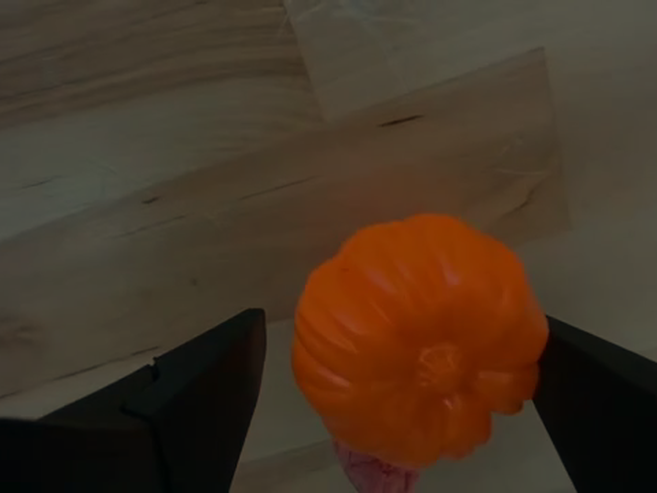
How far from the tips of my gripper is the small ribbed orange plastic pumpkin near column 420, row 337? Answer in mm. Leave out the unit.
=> 28
